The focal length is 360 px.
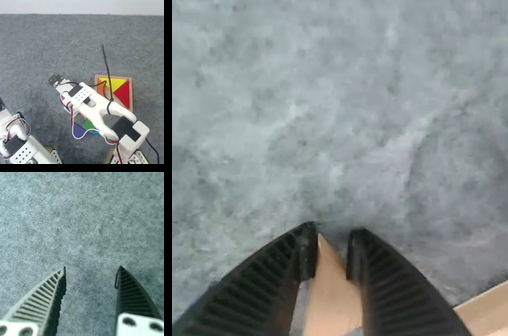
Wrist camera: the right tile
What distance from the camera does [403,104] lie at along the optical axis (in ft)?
0.342

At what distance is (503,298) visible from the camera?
0.128 m

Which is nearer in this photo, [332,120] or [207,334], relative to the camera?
[207,334]

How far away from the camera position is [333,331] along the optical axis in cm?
12.6

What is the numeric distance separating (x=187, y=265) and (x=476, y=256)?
9.9 centimetres

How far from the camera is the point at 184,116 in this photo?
105mm

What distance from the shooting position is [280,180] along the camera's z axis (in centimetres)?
11.2

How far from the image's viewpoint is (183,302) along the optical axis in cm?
12.9

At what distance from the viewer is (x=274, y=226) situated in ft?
0.388

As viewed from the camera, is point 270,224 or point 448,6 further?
point 270,224

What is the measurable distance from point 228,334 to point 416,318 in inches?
1.68

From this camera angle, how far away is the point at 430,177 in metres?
0.113

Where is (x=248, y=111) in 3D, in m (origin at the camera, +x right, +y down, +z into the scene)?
(-0.027, -0.016, 0.104)

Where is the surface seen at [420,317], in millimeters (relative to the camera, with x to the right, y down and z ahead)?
(19, 35, 85)

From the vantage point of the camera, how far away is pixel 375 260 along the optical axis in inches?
4.12

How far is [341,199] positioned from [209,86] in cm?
5.2

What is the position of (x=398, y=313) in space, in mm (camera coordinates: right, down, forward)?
(14, 35, 87)

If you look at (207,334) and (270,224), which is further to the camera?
(270,224)

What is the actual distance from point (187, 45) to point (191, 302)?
0.088m

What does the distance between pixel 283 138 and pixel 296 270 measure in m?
0.039

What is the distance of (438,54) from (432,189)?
0.133 ft
